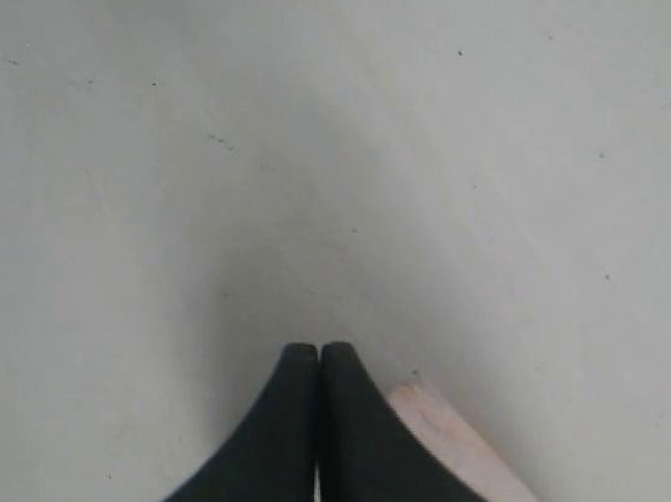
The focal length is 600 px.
- Could you estimate how far the spot at <100, 280> is from the camera? Use inches. Roughly is fine. Say it as you would aloud.
- Nine inches
- Give me the range from the camera to the spot at <16, 276>. Use inches. Roughly is fine. Say it as you would aloud.
- Nine inches
- Report the depth value at the spot at <197, 334>. Use inches. Roughly is fine. Say it as you would aloud.
- Nine inches
- When you look at this photo, can you tell me which of the two, the spot at <65, 141> or the spot at <14, 456>, is positioned farther away from the camera that took it?
- The spot at <65, 141>
- Let me know the depth of the spot at <120, 15>. Use inches. Roughly is fine. Say it as you would aloud.
- Eleven inches
- Say whether the spot at <37, 324> is located less than 5.2 inches from the camera that shot this. Yes or no?
- No
- What's the 3D distance the spot at <37, 324> to the spot at <14, 456>? Use inches. Roughly is fine. Say it as you would aloud.
- Two inches
